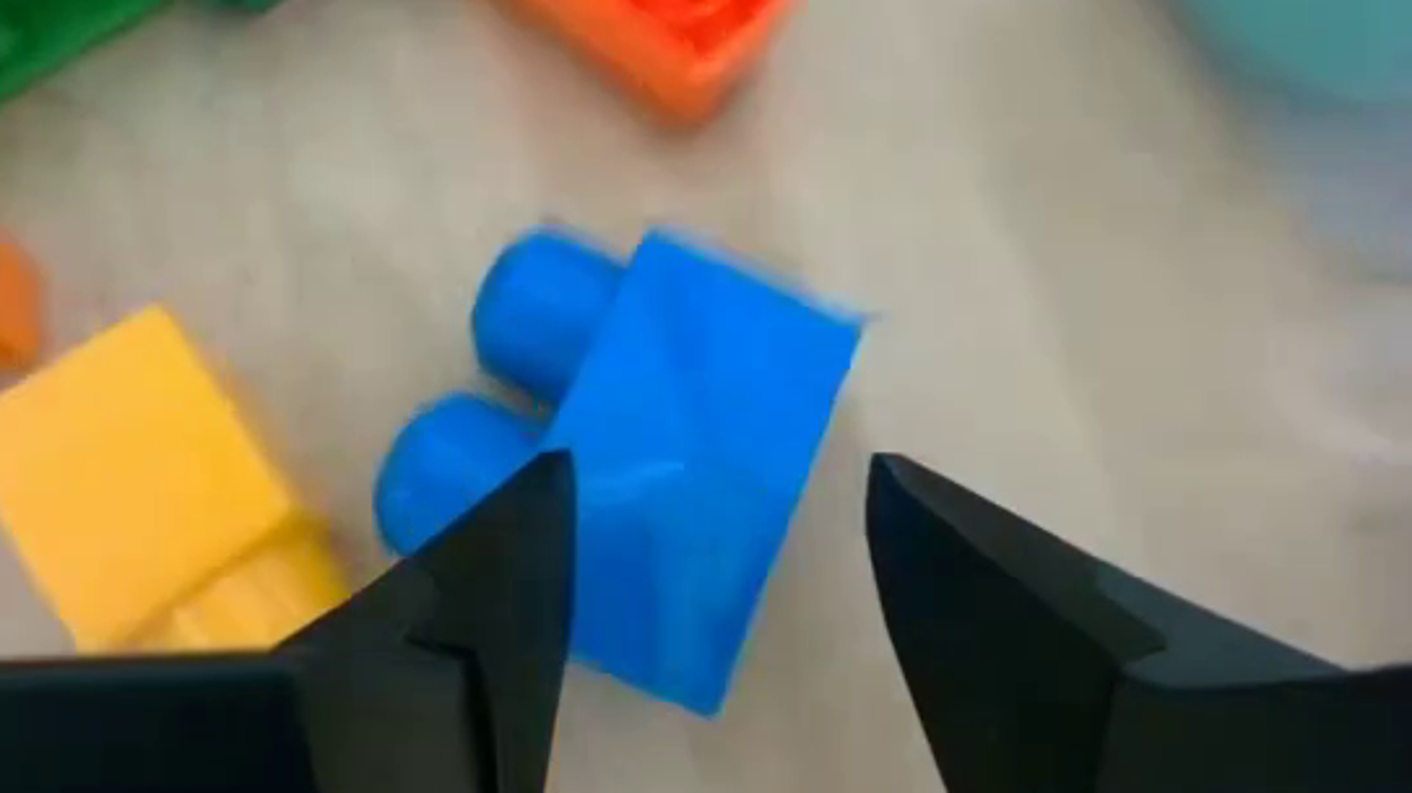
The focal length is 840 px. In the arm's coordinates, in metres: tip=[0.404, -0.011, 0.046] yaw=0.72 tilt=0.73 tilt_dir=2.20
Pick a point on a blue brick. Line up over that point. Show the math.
Blue brick: pixel (672, 456)
Going straight down, the gripper lands at: (718, 496)
Gap right in the picture ≈ -0.007 m
Gap up in the picture ≈ 0.006 m
Picture right, in the arm's axes = (cos(yaw), sin(yaw)) = (cos(0.72), sin(0.72)) = (0.752, 0.659)
Picture up, in the arm's axes = (-sin(yaw), cos(yaw)) = (-0.659, 0.752)
Move = gap right * picture right + gap up * picture up = -0.007 * (0.752, 0.659) + 0.006 * (-0.659, 0.752) = (-0.009, 0.000) m
Goal = tip + move = (0.404, -0.011) + (-0.009, 0.000) = (0.395, -0.011) m
Length of the move = sqrt((-0.009)^2 + 0.000^2) = 0.009 m
Lined up before the move (within 0.02 m)? 0.009 < 0.02, so yes
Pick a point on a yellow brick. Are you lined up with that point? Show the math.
Yellow brick: pixel (136, 482)
Going straight down, the gripper lands at: (718, 496)
Gap right in the picture ≈ -0.082 m
Gap up in the picture ≈ 0.001 m
Picture right, in the arm's axes = (cos(yaw), sin(yaw)) = (cos(0.72), sin(0.72)) = (0.752, 0.659)
Picture up, in the arm's axes = (-sin(yaw), cos(yaw)) = (-0.659, 0.752)
Move = gap right * picture right + gap up * picture up = -0.082 * (0.752, 0.659) + 0.001 * (-0.659, 0.752) = (-0.062, -0.053) m
Goal = tip + move = (0.404, -0.011) + (-0.062, -0.053) = (0.342, -0.064) m
Length of the move = sqrt((-0.062)^2 + (-0.053)^2) = 0.082 m
Lined up (within 0.02 m)? 0.082 >= 0.02, so no
